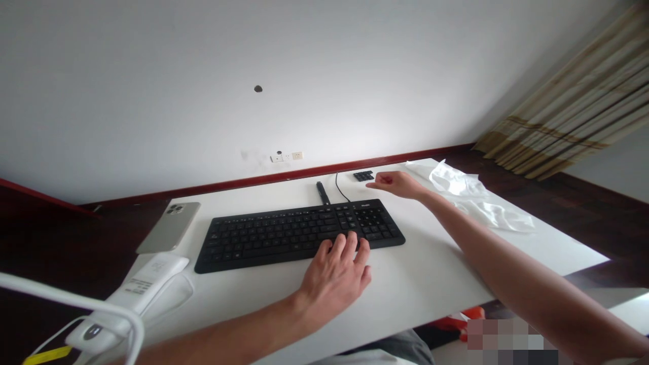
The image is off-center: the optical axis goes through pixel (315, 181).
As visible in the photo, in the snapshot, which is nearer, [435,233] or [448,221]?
[448,221]

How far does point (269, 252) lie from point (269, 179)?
1128 mm

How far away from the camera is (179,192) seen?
4.373 ft

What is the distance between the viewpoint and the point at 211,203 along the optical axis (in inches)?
17.55

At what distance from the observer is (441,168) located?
49.9 centimetres

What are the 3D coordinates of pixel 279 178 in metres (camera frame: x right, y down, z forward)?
(-0.318, -0.037, 1.383)

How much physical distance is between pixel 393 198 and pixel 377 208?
0.07 meters

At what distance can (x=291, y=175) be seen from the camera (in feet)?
4.79

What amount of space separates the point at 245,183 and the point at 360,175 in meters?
1.07

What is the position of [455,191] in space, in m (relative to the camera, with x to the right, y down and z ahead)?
(0.398, 0.038, 0.447)

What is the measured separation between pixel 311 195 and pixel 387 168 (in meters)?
0.30

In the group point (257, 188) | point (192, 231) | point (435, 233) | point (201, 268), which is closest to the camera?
point (201, 268)

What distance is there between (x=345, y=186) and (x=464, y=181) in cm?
36.9

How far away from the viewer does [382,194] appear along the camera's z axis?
1.479 feet

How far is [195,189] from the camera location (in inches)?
51.50

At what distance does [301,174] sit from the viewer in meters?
1.45

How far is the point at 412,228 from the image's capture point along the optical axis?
0.35 m

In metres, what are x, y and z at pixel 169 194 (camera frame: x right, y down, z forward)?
(-1.289, 0.146, 1.375)

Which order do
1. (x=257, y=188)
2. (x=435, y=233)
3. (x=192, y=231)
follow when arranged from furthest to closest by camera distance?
(x=257, y=188)
(x=192, y=231)
(x=435, y=233)

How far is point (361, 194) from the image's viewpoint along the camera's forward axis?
450 mm

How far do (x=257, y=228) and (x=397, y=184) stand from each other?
355mm

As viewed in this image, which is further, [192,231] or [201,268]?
[192,231]
